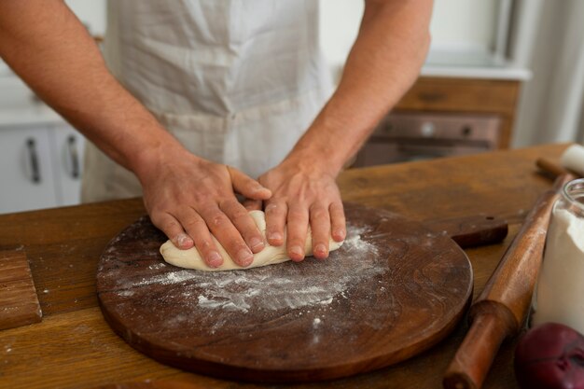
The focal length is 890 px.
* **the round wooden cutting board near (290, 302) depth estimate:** 108.4 cm
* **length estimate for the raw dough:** 23.5 cm
